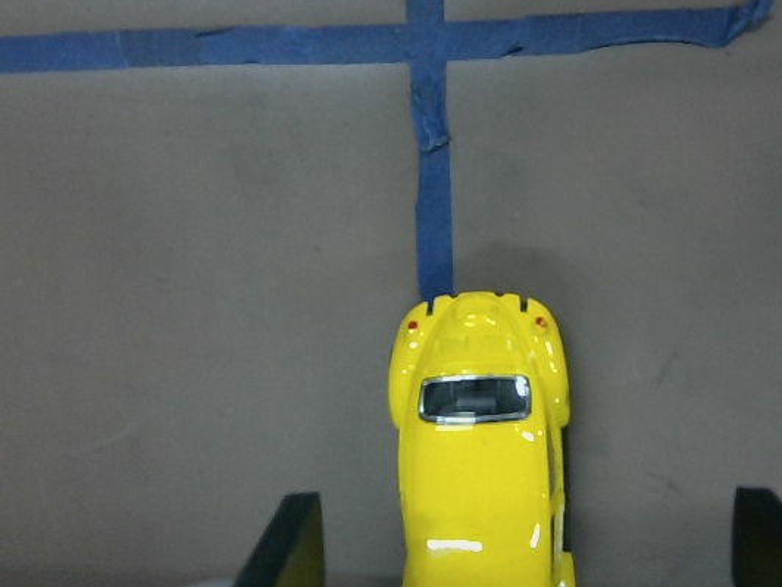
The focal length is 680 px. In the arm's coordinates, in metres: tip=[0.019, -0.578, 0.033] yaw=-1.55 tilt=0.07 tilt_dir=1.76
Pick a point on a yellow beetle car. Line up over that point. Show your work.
Yellow beetle car: at (478, 375)
Going straight down, the gripper lands at: (525, 512)
Offset right in the image ≈ -0.010 m
Offset up in the image ≈ 0.031 m
Image right, in the arm's axes = (cos(yaw), sin(yaw)) = (cos(-1.55), sin(-1.55)) = (0.021, -1.000)
Image up, in the arm's axes = (-sin(yaw), cos(yaw)) = (1.000, 0.021)
Move = offset right × image right + offset up × image up = -0.010 × (0.021, -1.000) + 0.031 × (1.000, 0.021) = (0.031, 0.011) m
New position = tip + move = (0.019, -0.578) + (0.031, 0.011) = (0.050, -0.567) m
Distance to move = √(0.031² + 0.011²) = 0.033 m
Lined up before moving (within 0.02 m)? 0.033 ≥ 0.02, so no
